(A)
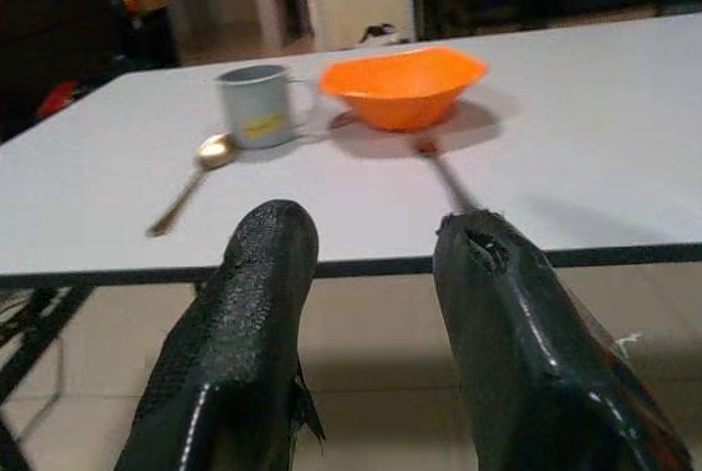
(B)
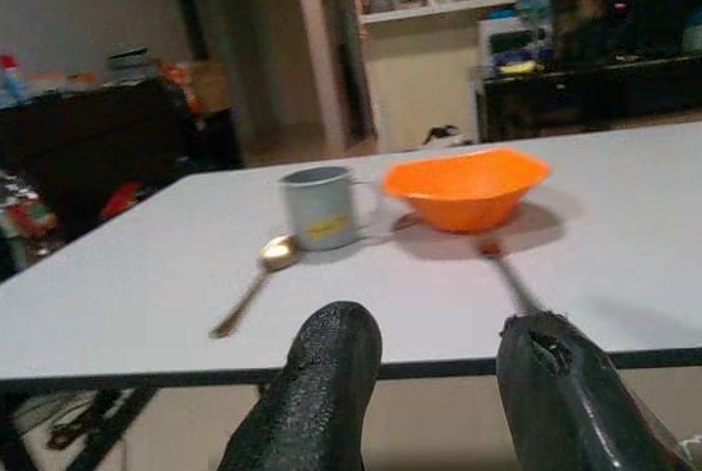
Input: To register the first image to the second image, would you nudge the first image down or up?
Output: Down.
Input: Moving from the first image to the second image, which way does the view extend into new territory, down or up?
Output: Up.
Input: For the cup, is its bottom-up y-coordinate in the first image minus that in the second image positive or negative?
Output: Positive.
